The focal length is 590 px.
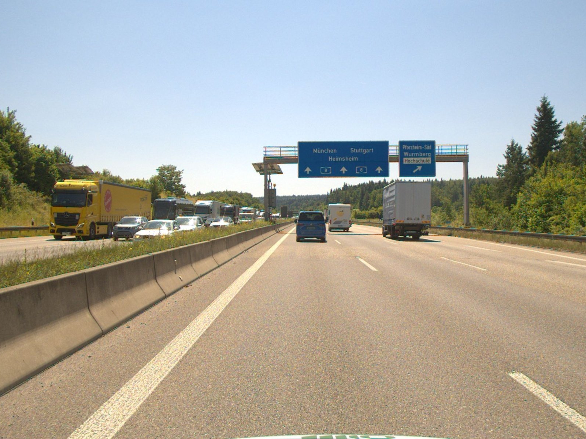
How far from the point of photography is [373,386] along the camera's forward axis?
5.25m

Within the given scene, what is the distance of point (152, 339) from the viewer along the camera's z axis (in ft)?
24.4

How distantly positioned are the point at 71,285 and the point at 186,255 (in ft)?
22.5

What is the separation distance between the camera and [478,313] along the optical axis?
9.18 m

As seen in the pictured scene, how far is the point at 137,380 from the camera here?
5.50 meters

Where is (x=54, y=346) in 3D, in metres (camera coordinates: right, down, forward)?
(-2.47, 1.26, 6.26)

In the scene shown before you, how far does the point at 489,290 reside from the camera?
39.5ft

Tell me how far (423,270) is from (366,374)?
37.1 feet

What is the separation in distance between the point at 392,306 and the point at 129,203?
4214 centimetres

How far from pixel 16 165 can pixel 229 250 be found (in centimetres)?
4487

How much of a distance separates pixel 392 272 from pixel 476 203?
5478 centimetres

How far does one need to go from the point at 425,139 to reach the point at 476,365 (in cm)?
5568

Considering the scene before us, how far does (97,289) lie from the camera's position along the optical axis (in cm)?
796

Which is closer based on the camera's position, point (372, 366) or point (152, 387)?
point (152, 387)

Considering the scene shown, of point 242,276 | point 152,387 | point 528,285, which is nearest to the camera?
point 152,387

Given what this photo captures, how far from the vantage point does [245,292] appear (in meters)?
11.8

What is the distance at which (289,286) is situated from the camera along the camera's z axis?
12.6m

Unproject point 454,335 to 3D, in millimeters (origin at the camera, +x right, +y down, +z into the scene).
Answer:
(2093, 1430, 7582)

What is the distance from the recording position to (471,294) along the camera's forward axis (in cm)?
1145

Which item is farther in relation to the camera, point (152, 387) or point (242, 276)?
point (242, 276)

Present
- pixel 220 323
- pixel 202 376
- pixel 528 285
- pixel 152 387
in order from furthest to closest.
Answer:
pixel 528 285
pixel 220 323
pixel 202 376
pixel 152 387

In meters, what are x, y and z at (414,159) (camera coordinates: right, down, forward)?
(12.36, -5.85, 59.69)

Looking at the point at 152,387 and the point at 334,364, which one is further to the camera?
the point at 334,364
